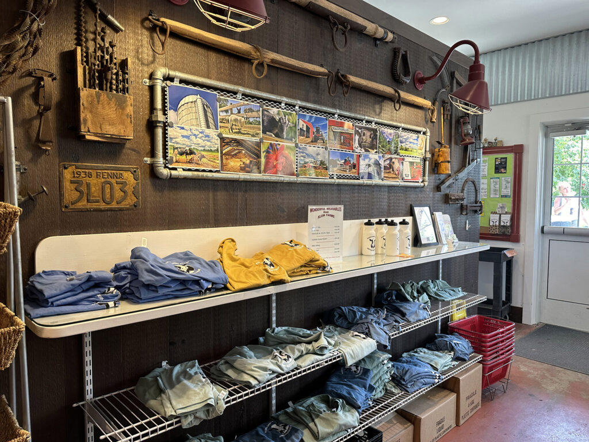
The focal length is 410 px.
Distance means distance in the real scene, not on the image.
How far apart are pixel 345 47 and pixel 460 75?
149cm

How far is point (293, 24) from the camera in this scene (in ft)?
7.30

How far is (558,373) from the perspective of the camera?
357 centimetres

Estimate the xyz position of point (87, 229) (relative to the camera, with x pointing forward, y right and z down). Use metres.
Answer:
(1.58, -0.79, 0.03)

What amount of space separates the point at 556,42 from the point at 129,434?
5216mm

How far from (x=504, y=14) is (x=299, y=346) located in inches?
145

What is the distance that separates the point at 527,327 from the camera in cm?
475

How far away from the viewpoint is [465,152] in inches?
141

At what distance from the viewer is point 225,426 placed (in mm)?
1998

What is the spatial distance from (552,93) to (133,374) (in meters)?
4.88

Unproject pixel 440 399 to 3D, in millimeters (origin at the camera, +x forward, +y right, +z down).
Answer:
(2670, 945, 1157)

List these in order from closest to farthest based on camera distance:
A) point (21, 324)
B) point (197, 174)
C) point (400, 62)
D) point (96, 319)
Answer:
point (21, 324) → point (96, 319) → point (197, 174) → point (400, 62)

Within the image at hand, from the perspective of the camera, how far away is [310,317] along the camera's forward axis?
7.84 ft

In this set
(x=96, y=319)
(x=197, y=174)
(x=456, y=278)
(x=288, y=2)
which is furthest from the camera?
(x=456, y=278)

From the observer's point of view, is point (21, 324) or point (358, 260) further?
point (358, 260)

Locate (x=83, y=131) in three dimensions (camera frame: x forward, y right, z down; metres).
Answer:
(1.47, -0.75, -0.32)

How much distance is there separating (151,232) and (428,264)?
2.26 m

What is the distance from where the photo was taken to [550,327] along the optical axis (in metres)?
4.71

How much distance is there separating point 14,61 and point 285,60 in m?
1.20

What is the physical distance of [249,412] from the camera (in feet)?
6.88

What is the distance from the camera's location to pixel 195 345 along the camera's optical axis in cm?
190

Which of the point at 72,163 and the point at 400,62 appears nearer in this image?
the point at 72,163
